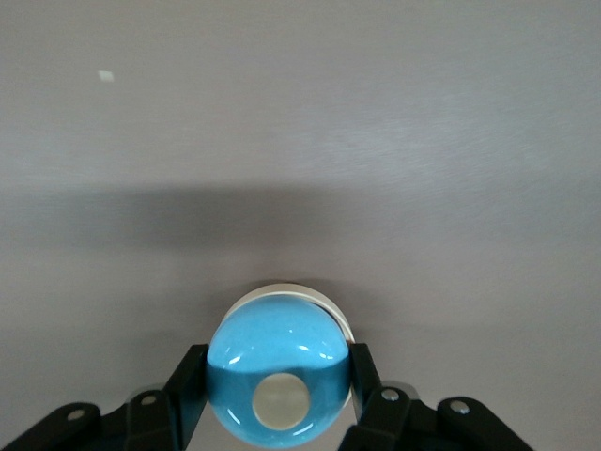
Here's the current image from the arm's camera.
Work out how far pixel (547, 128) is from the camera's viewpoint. Around 16.1 centimeters.
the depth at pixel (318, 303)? Pixel (318, 303) sits about 14.8 centimeters away.
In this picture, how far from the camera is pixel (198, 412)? Looks like 13.7 centimeters.
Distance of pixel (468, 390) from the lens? That's 17.5 centimeters.
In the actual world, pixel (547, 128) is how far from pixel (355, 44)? It's about 9.4 centimeters.
